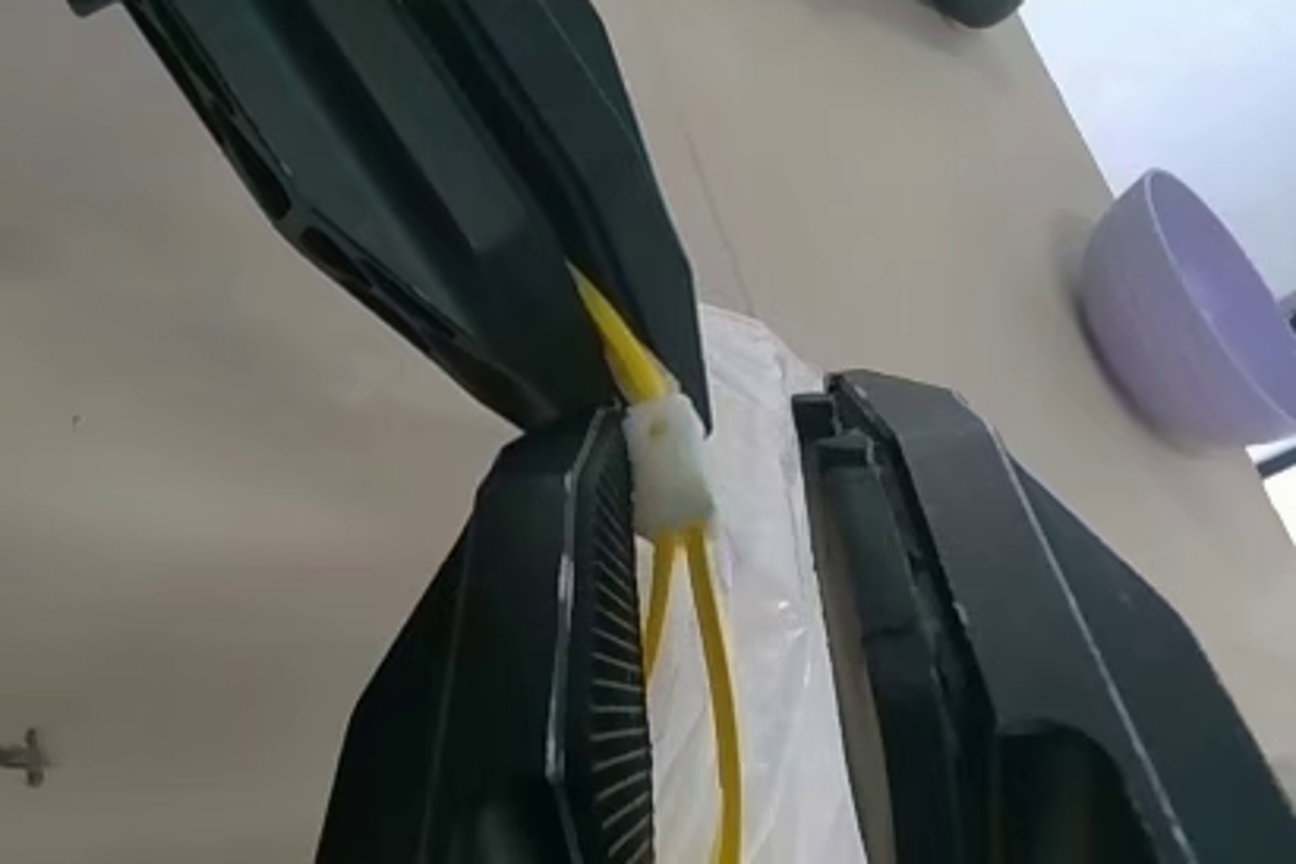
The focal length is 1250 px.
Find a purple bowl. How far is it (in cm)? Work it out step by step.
Position in the image: (1199, 348)
Edge pixels: (1111, 213), (1261, 439)
Size in pixels = √((1261 - 1111)² + (439 - 213)²) = 271 px
True size ≈ 10.3 cm
Depth = focal length × true size / size in pixels = 1250 × 10.3 / 271 = 47.5 cm
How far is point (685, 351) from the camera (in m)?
0.119
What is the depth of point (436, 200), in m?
0.109
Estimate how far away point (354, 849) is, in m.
0.063
